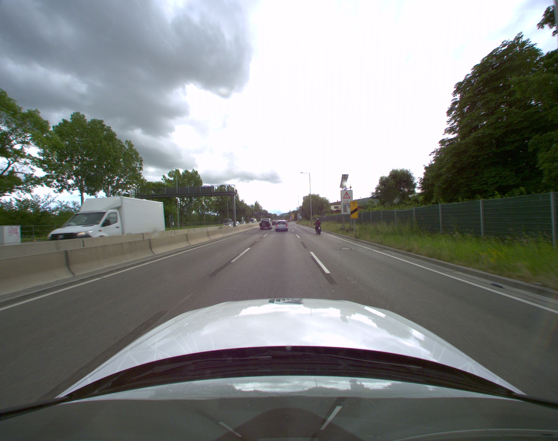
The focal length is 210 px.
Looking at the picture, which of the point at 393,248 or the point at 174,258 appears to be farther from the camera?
the point at 393,248

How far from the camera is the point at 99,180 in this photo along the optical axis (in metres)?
33.3

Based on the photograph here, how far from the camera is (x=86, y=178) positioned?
2939 centimetres

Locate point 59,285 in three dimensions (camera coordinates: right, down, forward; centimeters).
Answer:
(-536, 156, 500)

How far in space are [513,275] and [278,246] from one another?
916 cm

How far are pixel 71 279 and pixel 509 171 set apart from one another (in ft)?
76.5

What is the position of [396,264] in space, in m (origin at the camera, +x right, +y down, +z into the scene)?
(3.83, 1.50, 7.07)

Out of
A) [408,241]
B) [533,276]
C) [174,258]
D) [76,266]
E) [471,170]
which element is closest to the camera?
[533,276]

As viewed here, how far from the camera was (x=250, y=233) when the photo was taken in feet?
82.8

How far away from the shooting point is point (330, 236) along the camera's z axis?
61.7ft

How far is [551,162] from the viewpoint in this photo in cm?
928

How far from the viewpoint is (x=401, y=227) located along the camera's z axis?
1445 cm

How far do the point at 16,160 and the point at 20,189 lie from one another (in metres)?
3.13

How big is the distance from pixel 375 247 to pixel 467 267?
5239 mm

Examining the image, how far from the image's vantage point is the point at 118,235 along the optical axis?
38.9 feet

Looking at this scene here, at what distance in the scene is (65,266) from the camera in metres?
5.68

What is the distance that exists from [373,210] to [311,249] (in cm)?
1530

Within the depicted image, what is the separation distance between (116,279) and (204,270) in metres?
2.25

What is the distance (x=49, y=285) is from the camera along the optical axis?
4.95 m

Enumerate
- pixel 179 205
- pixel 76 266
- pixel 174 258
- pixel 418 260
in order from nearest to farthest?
pixel 76 266 → pixel 418 260 → pixel 174 258 → pixel 179 205

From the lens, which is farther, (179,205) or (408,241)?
(179,205)

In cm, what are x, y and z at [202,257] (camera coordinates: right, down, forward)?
(-345, 161, 898)
